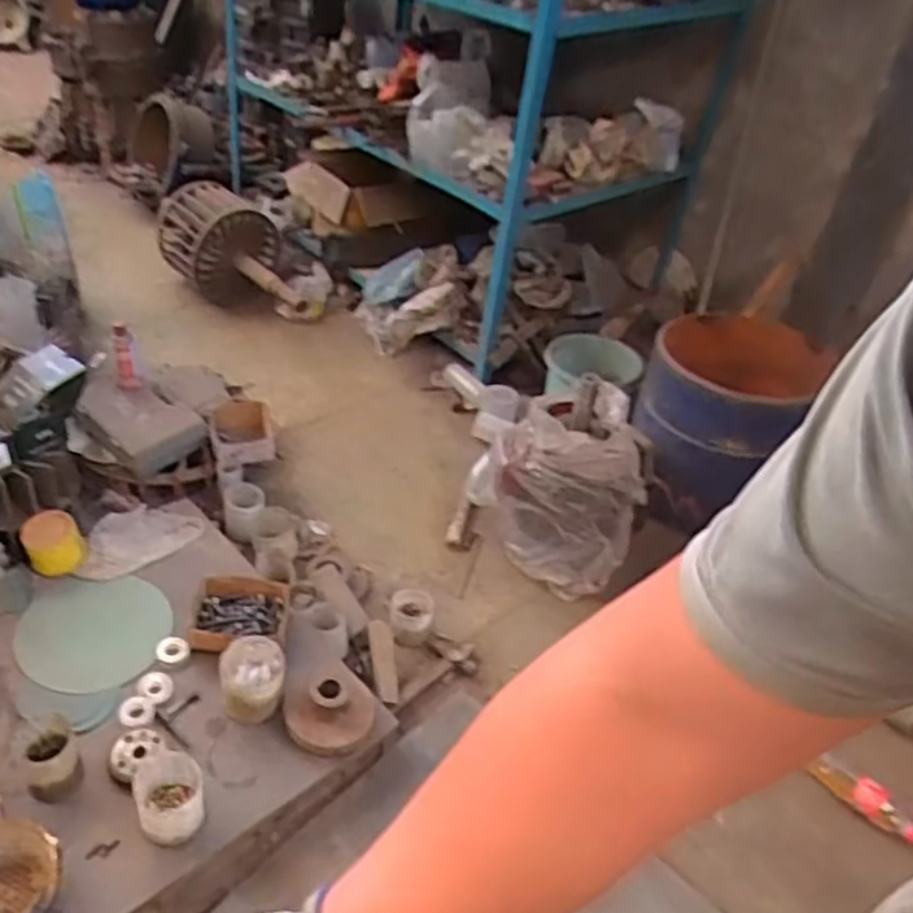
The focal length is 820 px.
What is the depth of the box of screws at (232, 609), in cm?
162.6
